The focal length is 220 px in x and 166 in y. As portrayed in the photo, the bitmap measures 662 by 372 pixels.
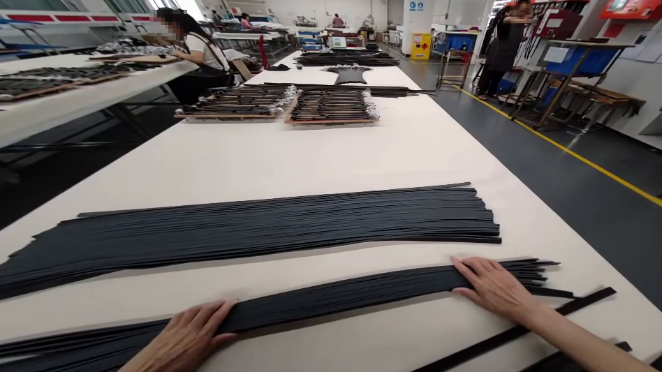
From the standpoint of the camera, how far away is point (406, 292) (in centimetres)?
38.6

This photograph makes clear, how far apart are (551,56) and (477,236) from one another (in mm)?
2780

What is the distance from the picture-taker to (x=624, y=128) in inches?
66.63

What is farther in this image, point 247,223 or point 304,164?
point 304,164

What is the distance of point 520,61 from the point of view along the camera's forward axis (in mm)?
2456

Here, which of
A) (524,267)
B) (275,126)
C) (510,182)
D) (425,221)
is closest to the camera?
(524,267)

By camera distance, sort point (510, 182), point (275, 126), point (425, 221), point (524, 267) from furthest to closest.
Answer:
1. point (275, 126)
2. point (510, 182)
3. point (425, 221)
4. point (524, 267)

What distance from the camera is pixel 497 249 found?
0.40 m

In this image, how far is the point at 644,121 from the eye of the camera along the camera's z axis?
1.50m

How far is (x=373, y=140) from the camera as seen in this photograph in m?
0.85

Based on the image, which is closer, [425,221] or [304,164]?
[425,221]

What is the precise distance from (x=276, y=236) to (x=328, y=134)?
0.57 m

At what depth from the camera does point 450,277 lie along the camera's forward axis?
381 mm

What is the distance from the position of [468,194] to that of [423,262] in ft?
0.95

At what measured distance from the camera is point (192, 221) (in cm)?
59.0

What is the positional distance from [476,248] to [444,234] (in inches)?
3.05

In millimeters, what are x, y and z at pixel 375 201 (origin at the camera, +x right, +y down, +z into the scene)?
(115, 54, 578)

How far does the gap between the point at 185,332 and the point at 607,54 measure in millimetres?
3584

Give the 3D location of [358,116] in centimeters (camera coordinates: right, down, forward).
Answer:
(12.6, -42.4, 103.8)

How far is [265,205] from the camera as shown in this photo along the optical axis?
1.955 ft

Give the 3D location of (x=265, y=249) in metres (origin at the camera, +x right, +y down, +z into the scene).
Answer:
(-0.128, 0.180, 0.550)

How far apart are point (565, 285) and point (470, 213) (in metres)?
0.25

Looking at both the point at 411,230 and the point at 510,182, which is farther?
the point at 510,182
